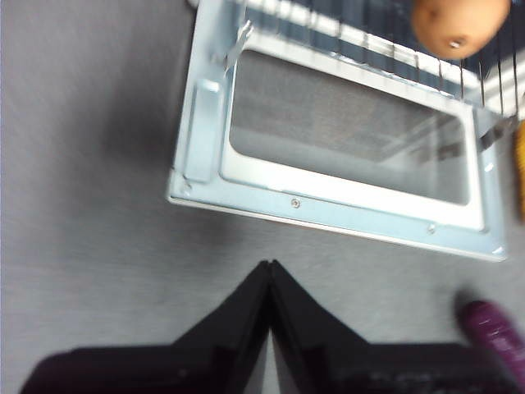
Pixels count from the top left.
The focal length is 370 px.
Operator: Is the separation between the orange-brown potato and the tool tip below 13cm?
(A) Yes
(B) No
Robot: (B) No
